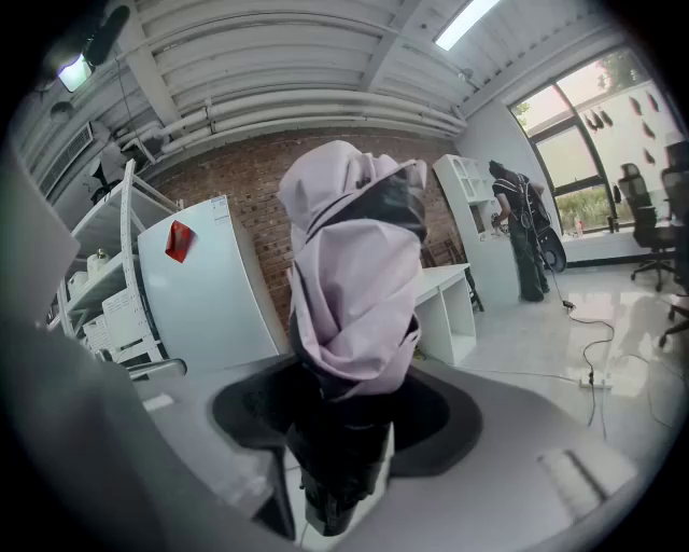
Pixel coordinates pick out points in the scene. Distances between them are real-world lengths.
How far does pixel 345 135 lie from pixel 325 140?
253 mm

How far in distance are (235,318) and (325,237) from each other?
70.2 centimetres

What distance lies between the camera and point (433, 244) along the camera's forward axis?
1698mm

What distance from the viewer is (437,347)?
1153mm

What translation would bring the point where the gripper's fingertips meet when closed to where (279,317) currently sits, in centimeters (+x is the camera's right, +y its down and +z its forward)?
(-50.7, 27.3, 107.1)

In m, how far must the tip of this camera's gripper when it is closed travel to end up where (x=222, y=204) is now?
0.796

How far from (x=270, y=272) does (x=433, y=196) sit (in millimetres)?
1994

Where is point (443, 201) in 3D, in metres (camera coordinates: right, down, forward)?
(1.249, -0.955, 1.813)

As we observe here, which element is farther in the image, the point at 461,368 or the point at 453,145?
the point at 453,145

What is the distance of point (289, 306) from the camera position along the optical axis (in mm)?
1205

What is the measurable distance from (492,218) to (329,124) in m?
2.385

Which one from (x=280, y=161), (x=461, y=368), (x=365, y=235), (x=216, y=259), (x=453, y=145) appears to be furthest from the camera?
(x=453, y=145)

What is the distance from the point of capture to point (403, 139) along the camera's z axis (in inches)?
66.58

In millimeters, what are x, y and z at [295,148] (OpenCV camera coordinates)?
(-480, -1200, 1273)

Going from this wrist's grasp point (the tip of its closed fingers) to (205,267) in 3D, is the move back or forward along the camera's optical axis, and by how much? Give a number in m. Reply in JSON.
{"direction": "forward", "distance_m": 0.435}

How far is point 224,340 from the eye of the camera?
549mm

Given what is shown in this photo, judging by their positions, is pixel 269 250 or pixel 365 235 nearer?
pixel 365 235

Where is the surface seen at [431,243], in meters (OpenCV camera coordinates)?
(0.954, -0.359, 1.688)

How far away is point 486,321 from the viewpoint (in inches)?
52.24

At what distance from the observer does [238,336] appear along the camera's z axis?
1.871 feet

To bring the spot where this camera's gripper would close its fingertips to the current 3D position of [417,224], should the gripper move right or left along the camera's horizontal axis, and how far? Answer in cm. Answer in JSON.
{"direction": "right", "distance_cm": 3.6}

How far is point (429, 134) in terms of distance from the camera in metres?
1.883

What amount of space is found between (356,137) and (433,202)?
3.834ft

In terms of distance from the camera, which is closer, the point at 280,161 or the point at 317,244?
the point at 317,244

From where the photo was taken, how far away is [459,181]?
150.7cm

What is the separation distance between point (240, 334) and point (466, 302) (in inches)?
58.76

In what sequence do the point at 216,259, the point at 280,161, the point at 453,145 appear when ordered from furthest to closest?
1. the point at 453,145
2. the point at 280,161
3. the point at 216,259
